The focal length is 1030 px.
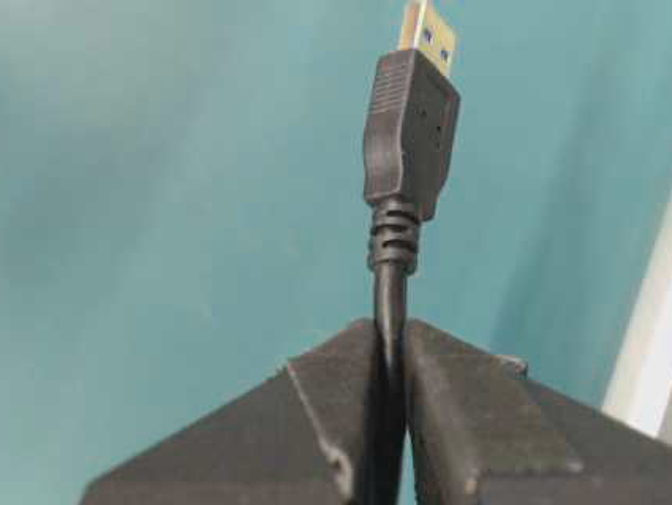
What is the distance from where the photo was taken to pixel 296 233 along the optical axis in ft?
0.739

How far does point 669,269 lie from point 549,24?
0.233 ft

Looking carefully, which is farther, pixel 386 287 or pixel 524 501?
pixel 386 287

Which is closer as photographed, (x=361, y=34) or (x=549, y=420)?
(x=549, y=420)

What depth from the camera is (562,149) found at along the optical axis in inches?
9.31

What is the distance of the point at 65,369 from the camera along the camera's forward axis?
0.692 ft

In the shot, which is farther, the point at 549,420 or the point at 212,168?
the point at 212,168

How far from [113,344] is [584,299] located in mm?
102

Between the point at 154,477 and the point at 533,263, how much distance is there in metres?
0.147

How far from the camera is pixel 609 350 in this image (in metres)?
0.222

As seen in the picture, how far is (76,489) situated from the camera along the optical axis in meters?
0.203

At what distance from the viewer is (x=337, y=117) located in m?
0.235

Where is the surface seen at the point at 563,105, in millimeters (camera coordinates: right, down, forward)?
(53, -34, 240)

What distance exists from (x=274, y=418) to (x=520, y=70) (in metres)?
0.153

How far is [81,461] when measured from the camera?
0.673 feet

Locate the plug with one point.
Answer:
[410, 121]

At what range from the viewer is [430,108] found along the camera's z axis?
0.513ft

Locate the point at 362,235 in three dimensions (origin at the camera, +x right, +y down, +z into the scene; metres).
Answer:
(0.006, -0.004, 0.226)
